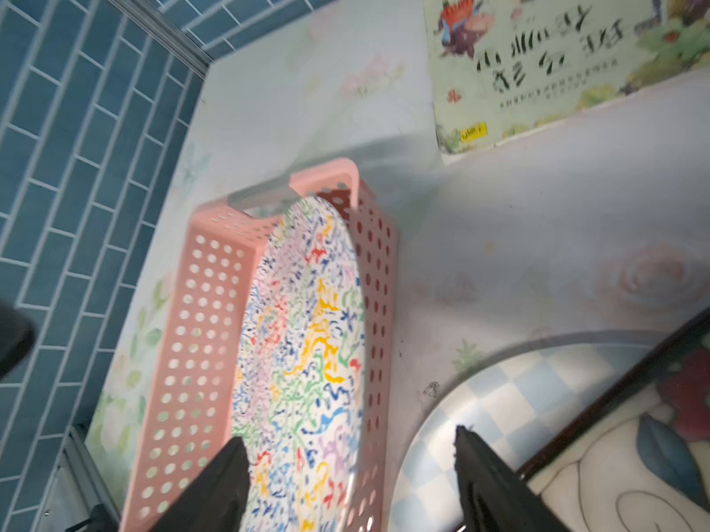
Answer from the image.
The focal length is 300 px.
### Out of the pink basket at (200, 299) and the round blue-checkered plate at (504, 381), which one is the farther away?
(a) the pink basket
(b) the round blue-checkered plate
(a) the pink basket

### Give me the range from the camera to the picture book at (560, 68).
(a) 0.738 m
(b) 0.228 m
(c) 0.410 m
(b) 0.228 m

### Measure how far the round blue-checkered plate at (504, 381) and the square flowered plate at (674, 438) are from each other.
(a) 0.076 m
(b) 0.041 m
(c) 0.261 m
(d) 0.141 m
(a) 0.076 m

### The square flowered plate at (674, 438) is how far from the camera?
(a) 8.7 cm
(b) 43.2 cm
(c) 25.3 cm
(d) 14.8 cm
(d) 14.8 cm

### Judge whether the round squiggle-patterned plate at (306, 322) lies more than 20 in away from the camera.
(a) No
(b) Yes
(a) No

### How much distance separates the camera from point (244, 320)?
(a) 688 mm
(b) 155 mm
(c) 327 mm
(c) 327 mm

